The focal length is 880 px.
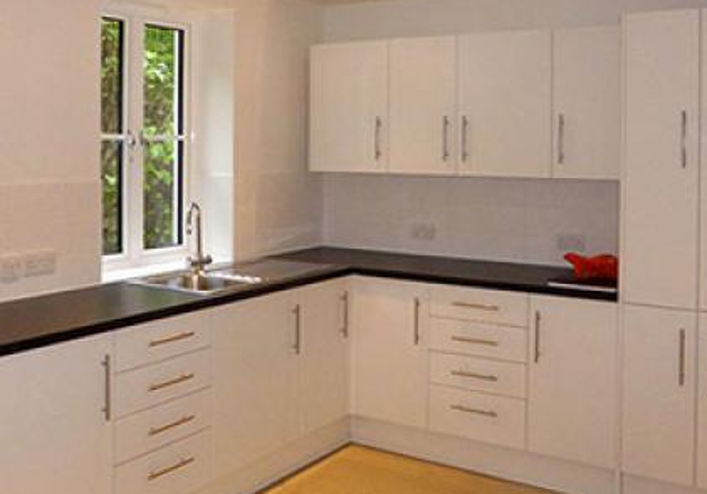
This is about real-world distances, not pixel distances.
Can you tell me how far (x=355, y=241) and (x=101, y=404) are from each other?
2.31 meters

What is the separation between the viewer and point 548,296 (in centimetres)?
384

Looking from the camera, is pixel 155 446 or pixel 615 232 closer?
pixel 155 446

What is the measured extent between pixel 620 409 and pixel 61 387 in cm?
224

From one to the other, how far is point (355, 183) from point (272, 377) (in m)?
1.55

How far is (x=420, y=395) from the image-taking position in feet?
13.7

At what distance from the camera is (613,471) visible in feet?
12.5

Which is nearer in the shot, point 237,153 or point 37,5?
point 37,5

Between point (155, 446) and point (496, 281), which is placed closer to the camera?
point (155, 446)

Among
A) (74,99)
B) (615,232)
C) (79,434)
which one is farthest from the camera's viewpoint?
(615,232)

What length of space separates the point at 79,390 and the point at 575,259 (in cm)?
222

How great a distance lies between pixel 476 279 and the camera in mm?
3985

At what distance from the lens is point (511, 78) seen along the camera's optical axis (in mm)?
4176

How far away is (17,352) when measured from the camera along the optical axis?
8.83 ft

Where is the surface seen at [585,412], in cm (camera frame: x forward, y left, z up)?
(382, -98, -70)

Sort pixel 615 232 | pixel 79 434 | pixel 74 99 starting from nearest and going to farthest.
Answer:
pixel 79 434 < pixel 74 99 < pixel 615 232

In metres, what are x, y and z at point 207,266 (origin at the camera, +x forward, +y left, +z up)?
(4.27, 0.71, -0.09)

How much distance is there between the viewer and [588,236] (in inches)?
171

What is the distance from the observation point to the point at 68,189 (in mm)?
3527

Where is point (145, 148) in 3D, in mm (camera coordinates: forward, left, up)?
(4200, 1001, 472)

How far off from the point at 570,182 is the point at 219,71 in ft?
6.05

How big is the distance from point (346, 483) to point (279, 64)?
219 centimetres

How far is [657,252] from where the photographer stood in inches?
141
